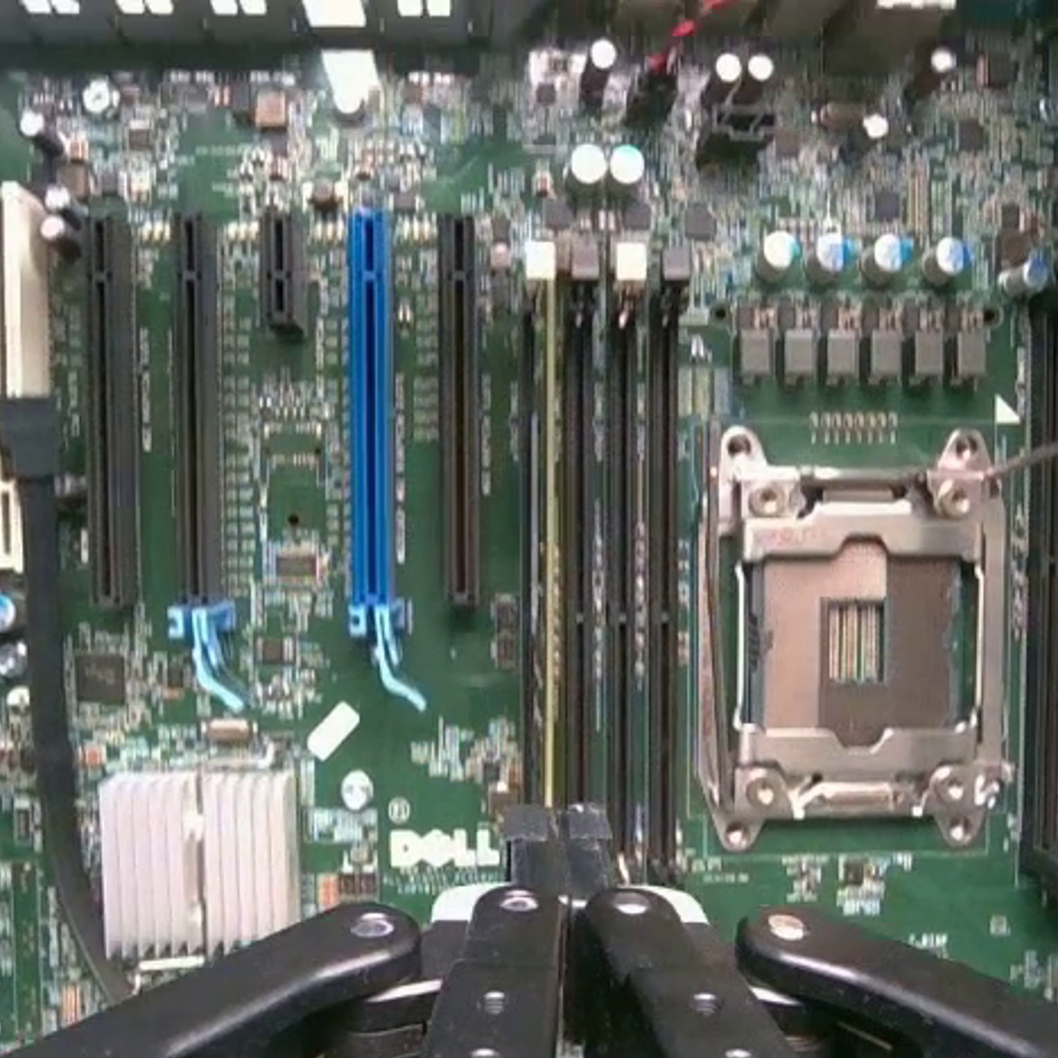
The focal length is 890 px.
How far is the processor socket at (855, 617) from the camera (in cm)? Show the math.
Real size ≈ 8.5 cm
Opposite edges: (855, 471), (855, 817)
Apparent size = 817 - 471 = 346 px
Distance = focal length · real size / apparent size = 890 · 8.5 / 346 = 21.9 cm
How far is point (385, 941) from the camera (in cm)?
9.6
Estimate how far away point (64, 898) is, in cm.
21.4
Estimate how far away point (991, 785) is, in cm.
21.9
